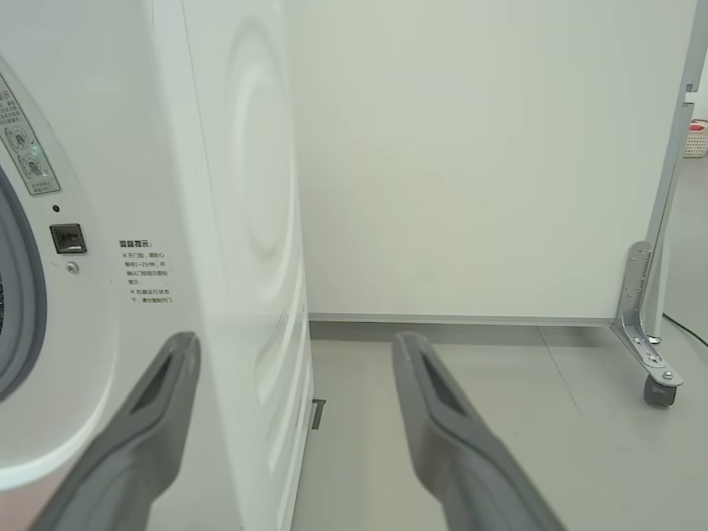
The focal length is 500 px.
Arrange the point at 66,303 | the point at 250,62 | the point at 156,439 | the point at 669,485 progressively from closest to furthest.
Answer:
the point at 156,439
the point at 66,303
the point at 250,62
the point at 669,485

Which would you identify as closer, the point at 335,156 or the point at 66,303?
the point at 66,303

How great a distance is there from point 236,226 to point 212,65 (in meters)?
0.116

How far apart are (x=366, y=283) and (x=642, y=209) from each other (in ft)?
1.617

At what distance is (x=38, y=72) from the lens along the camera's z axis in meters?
0.271

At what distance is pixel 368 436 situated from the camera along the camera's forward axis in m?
0.819

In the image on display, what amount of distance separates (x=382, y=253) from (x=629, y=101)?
0.457 m

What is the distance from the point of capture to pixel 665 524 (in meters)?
0.657

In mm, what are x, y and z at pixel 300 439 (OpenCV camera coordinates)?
(-81, 261, 714)

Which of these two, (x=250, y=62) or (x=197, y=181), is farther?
(x=250, y=62)

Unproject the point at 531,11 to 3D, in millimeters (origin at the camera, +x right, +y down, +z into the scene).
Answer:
(260, -379, 848)

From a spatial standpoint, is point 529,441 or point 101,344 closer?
point 101,344

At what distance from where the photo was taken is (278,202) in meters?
0.581

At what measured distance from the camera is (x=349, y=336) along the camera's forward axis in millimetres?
1143

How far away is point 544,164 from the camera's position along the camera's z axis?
928 millimetres

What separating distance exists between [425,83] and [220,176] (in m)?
0.612

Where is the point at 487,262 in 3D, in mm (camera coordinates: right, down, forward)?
(245, -3, 995)

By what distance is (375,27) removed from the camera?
2.827 feet

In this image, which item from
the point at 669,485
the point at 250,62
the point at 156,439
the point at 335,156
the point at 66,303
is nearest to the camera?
the point at 156,439

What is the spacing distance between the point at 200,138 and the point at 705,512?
78.5 cm

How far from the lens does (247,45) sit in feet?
1.464

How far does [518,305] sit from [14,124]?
918 mm

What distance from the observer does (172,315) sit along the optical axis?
32.0 cm
